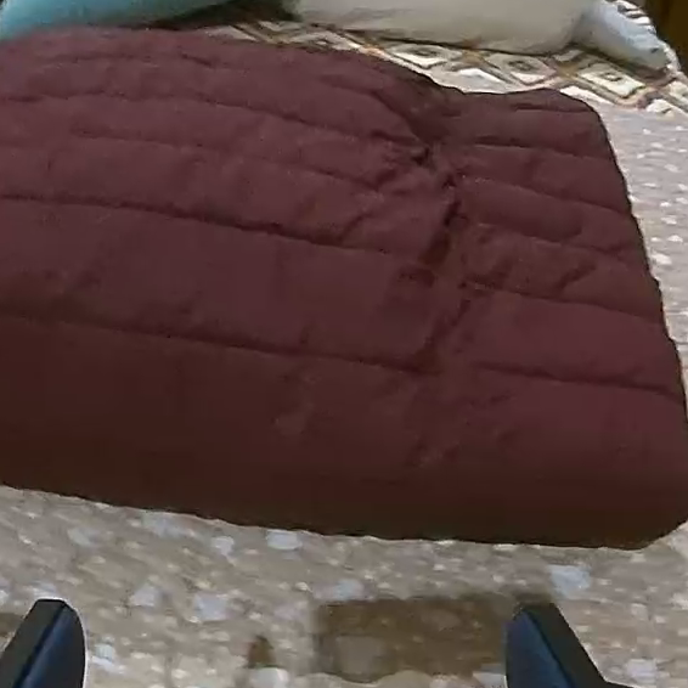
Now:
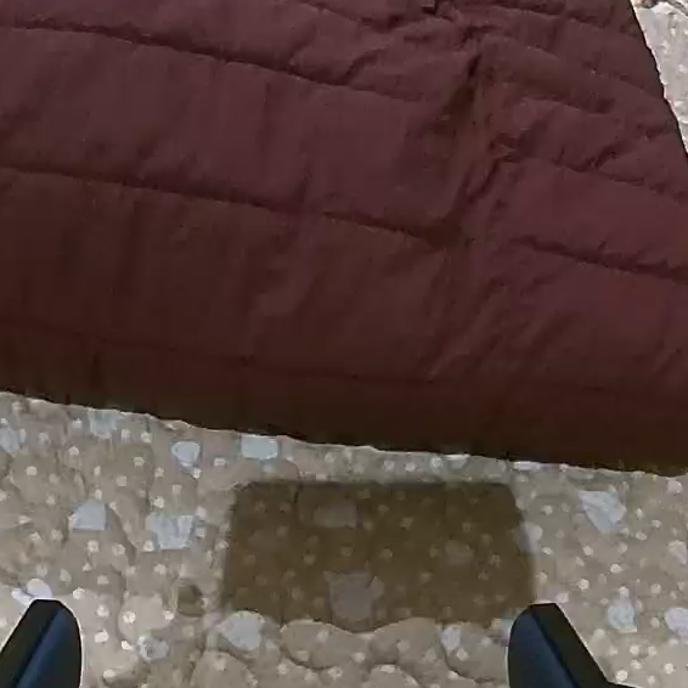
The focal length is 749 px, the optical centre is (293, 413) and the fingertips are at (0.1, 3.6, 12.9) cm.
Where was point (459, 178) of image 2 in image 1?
[434, 316]
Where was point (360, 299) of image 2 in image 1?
[354, 420]
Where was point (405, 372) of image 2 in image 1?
[393, 475]
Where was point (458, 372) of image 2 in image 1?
[437, 473]
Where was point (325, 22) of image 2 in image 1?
[325, 186]
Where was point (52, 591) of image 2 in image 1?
[116, 650]
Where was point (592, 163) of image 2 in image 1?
[554, 289]
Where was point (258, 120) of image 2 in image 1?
[272, 277]
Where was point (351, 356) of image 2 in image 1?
[349, 464]
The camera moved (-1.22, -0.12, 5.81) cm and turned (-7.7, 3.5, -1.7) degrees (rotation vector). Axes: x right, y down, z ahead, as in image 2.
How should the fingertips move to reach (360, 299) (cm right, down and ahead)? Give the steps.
In image 1: (354, 420)
Lens distortion: small
Corrected for the turn = (354, 420) rotated by (7.7, -3.5, 1.7) degrees = (310, 320)
Parallax in x = 310 − 360 = -50 px
Pixels from centre = 310 − 293 = 17 px
Depth = (focal length × move right − pixels from centre × move ahead) ÷ parallax = (749 × (-1.22) − 17 × 5.81) ÷ (-50) = (-913.78 − 98.77) ÷ (-50) = -1012.55 ÷ (-50) = 20.3 cm
Right of the camera = (x − centre x) × depth ÷ focal length = (360 − 293) × 20.3 ÷ 749 = 1.8 cm
Down from the camera = (y − centre y) × depth ÷ focal length = (299 − 413) × 20.3 ÷ 749 = -3.1 cm
Offset = (right, down, depth) − fingertips = (1.8, -3.1, 20.3) − (0.1, 3.6, 12.9) = (1.7, -6.7, 7.4) cm
If I closed now, would that point be between the fingertips? no
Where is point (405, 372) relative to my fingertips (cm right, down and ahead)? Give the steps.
In image 1: (393, 475)
Lens distortion: small
Corrected for the turn = (393, 475) rotated by (7.7, -3.5, 1.7) degrees = (346, 376)
Parallax in x = 346 − 405 = -59 px
Pixels from centre = 346 − 293 = 53 px
Depth = (focal length × move right − pixels from centre × move ahead) ÷ parallax = (749 × (-1.22) − 53 × 5.81) ÷ (-59) = (-913.78 − 307.93) ÷ (-59) = -1221.71 ÷ (-59) = 20.7 cm
Right of the camera = (x − centre x) × depth ÷ focal length = (405 − 293) × 20.7 ÷ 749 = 3.1 cm
Down from the camera = (y − centre y) × depth ÷ focal length = (372 − 413) × 20.7 ÷ 749 = -1.1 cm
Offset = (right, down, depth) − fingertips = (3.1, -1.1, 20.7) − (0.1, 3.6, 12.9) = (3.0, -4.7, 7.8) cm
If I closed now, would that point be between the fingertips? no
